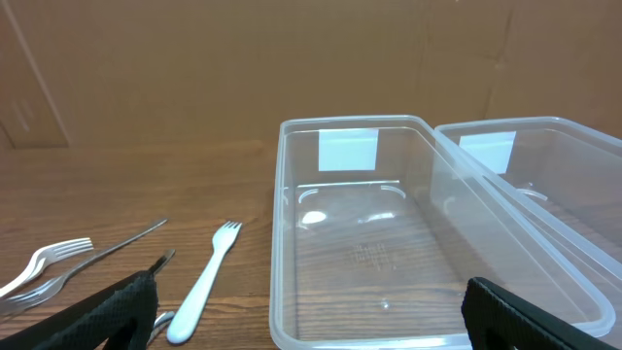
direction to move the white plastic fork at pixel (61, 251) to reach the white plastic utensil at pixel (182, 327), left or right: right
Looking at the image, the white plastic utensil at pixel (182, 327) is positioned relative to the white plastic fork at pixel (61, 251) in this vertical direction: down.
